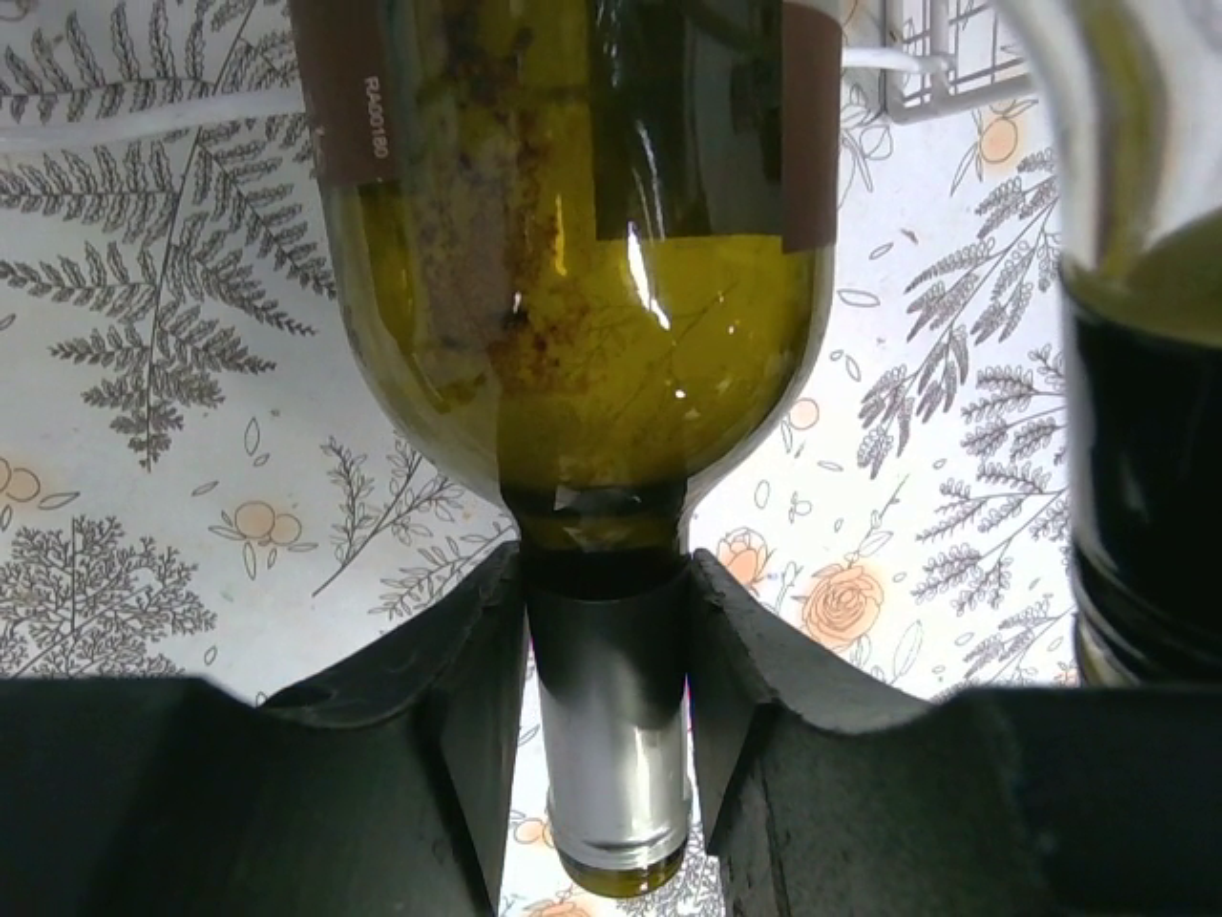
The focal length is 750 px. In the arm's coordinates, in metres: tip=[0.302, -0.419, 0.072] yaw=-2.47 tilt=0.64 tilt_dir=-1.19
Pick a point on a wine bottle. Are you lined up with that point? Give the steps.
Wine bottle: at (575, 289)
Going straight down, the gripper lands at: (604, 562)
Error right in the image ≈ -0.013 m
Error up in the image ≈ 0.054 m
Image right, in the arm's axes = (cos(yaw), sin(yaw)) = (cos(-2.47), sin(-2.47)) = (-0.783, -0.622)
Image up, in the arm's axes = (-sin(yaw), cos(yaw)) = (0.622, -0.783)
Move = error right × image right + error up × image up = -0.013 × (-0.783, -0.622) + 0.054 × (0.622, -0.783) = (0.044, -0.034) m
Target = tip + move = (0.302, -0.419) + (0.044, -0.034) = (0.346, -0.453) m
Length of the move = √(0.044² + (-0.034)²) = 0.056 m
Lined up (within 0.02 m)? 0.056 ≥ 0.02, so no
